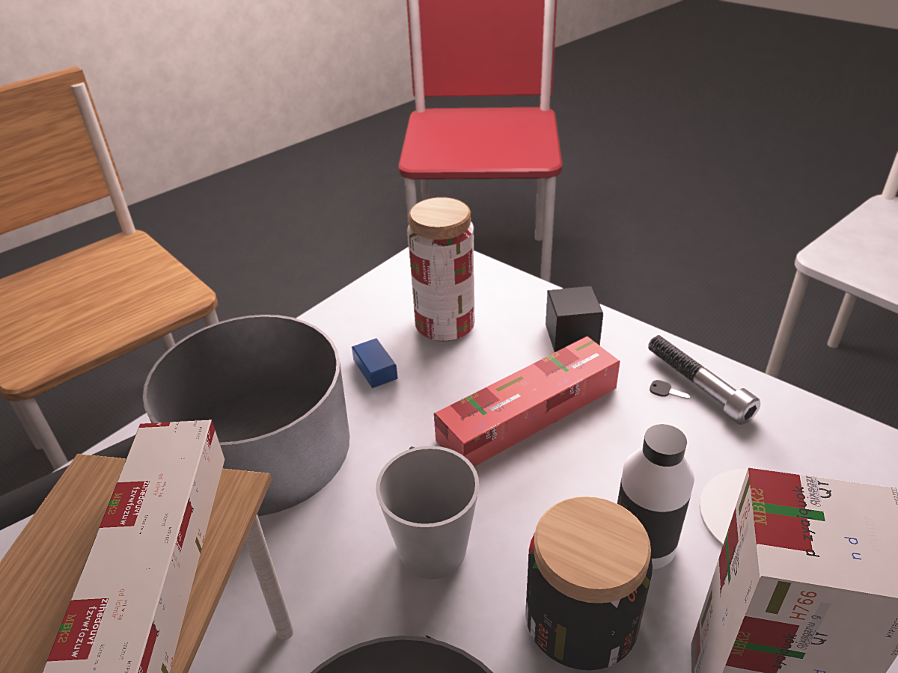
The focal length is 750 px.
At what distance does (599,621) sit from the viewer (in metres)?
0.491

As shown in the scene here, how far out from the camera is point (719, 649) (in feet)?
1.470

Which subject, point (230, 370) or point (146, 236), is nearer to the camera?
point (230, 370)

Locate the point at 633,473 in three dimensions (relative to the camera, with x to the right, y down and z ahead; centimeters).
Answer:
(13.7, 10.2, 55.7)

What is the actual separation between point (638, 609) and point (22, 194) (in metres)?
1.578

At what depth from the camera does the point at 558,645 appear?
0.523 m

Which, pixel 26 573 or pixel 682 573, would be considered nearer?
pixel 26 573

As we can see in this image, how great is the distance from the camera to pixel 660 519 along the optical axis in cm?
55.9

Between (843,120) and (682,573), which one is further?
(843,120)

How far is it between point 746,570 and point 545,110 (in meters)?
2.037

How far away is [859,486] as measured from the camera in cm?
41.3

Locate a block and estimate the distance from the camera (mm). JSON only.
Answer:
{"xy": [572, 316], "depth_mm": 781}

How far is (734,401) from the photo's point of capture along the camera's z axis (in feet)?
2.317

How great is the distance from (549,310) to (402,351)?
0.548 feet

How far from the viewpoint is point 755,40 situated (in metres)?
4.047

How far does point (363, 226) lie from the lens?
267.0cm

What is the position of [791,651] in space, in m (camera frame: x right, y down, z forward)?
(0.185, 0.171, 0.405)

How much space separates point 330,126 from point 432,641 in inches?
120.83
